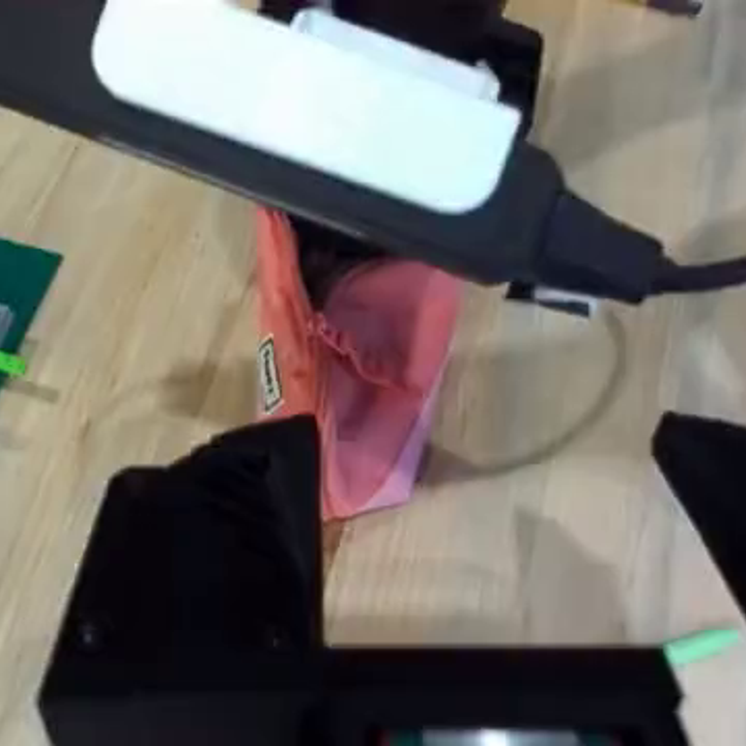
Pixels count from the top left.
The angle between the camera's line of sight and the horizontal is 68°.
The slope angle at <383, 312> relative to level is 8°.
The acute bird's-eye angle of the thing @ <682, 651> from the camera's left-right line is 19°.
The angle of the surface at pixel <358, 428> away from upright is 45°.
